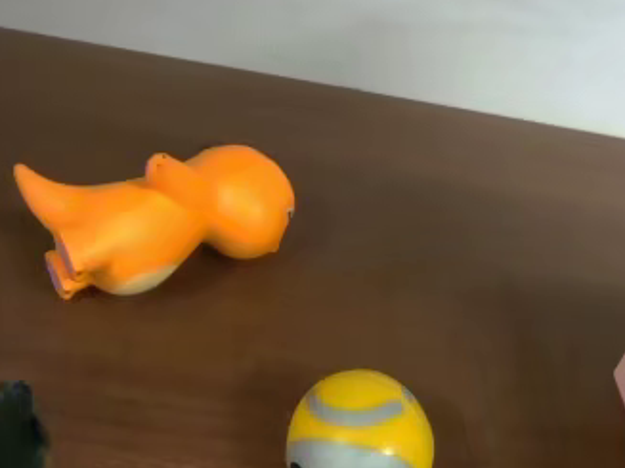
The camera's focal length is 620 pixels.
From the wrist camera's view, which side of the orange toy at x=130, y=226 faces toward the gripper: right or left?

Right

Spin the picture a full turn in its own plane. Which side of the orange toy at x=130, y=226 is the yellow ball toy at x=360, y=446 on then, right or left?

Right

